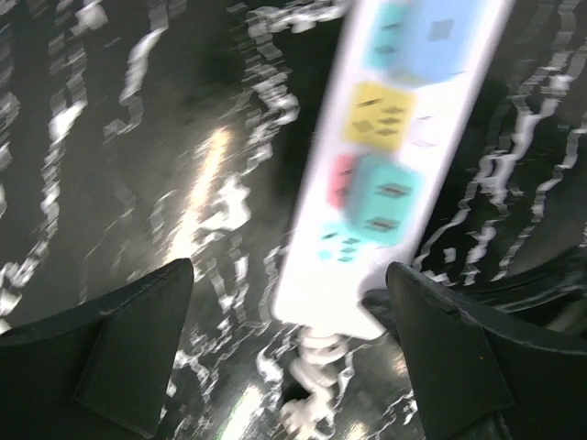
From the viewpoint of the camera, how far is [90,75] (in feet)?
0.761

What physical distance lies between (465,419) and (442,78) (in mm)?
141

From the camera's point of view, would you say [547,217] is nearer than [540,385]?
No

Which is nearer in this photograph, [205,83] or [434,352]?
[434,352]

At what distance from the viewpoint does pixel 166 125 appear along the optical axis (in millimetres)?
240

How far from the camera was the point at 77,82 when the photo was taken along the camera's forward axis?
233mm

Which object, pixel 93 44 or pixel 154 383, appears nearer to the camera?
pixel 154 383

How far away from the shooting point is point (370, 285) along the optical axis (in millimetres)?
237

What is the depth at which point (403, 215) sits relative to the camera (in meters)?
0.178

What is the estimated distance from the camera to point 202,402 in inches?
12.02

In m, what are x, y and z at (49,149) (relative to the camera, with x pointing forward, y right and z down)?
(0.246, -0.170, -0.051)

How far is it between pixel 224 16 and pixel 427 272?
224 millimetres

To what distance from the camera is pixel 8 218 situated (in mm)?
261

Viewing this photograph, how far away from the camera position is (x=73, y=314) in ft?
0.281

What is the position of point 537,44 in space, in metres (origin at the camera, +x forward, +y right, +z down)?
(0.222, 0.153, -0.113)

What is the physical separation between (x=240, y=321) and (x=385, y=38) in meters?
0.219

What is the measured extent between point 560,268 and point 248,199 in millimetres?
184
